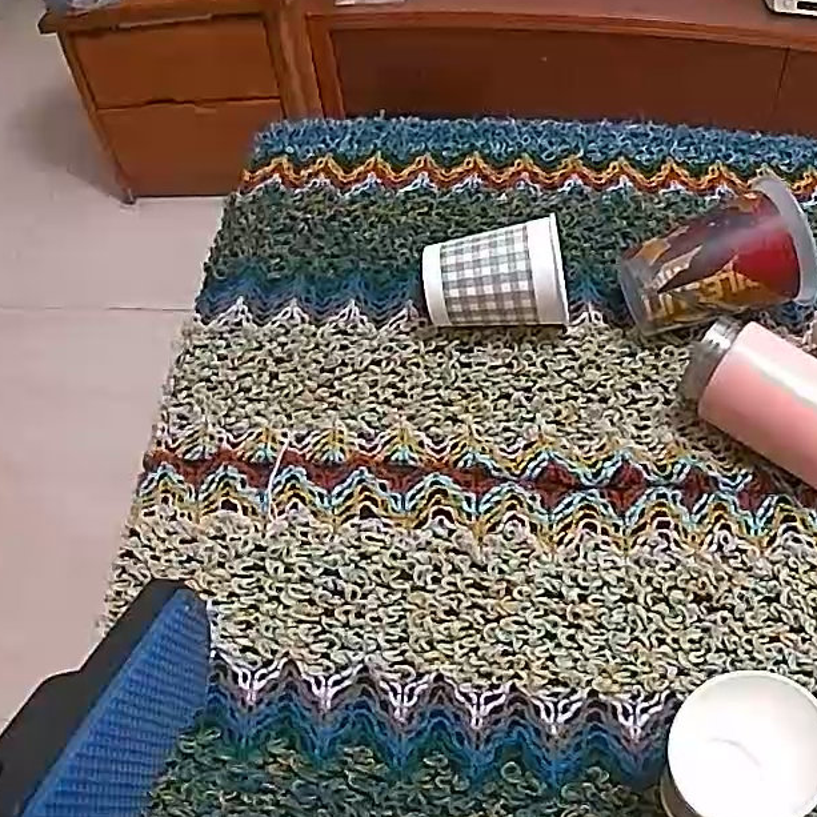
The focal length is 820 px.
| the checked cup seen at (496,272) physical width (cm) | 6.1 |
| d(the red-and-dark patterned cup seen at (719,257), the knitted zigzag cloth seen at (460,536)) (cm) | 22.5 |
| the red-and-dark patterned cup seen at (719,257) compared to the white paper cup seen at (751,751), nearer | white paper cup |
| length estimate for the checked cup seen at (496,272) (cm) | 8.6 |
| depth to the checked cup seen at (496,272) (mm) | 490 |
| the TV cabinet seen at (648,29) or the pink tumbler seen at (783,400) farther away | TV cabinet |
